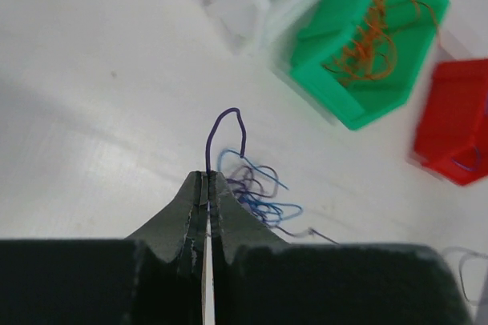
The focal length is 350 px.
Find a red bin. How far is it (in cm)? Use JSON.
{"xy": [478, 88], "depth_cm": 47.1}
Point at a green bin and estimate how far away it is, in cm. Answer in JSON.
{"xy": [362, 101], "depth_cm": 41.8}
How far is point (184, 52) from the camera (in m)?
0.340
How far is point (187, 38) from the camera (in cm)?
34.1
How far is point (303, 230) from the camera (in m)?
0.434
